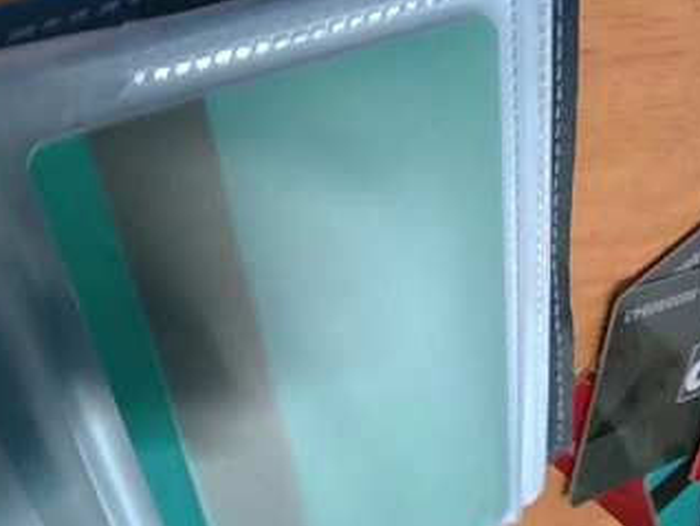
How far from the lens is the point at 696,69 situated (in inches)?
5.61

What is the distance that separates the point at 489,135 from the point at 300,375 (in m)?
0.039

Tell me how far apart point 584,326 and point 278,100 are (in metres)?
0.088

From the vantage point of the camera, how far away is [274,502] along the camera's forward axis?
4.66 inches

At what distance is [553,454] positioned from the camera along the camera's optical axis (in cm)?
15.8

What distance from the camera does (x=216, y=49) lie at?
0.288 ft

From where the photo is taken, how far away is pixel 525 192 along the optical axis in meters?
0.117

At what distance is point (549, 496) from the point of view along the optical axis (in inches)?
7.06

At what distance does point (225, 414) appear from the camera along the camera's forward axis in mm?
107

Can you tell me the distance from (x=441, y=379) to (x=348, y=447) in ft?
0.055

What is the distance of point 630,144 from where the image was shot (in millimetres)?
142

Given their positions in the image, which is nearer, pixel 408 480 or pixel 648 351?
pixel 408 480

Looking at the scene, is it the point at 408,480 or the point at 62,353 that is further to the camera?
the point at 408,480

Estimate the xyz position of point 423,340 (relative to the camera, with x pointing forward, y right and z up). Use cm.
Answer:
(12.0, 1.0, -1.1)

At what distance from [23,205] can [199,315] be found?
0.024 meters

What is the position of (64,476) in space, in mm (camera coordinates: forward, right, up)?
(99, -33, -25)

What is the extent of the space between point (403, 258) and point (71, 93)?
0.153 ft

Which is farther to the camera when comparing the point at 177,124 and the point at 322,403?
the point at 322,403

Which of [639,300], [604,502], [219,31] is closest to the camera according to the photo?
[219,31]

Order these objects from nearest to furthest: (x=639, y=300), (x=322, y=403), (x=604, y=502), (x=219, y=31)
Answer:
(x=219, y=31) → (x=322, y=403) → (x=639, y=300) → (x=604, y=502)

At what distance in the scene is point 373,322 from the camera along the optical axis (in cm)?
11.4

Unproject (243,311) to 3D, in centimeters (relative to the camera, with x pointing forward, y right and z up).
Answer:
(10.2, -1.3, -0.6)
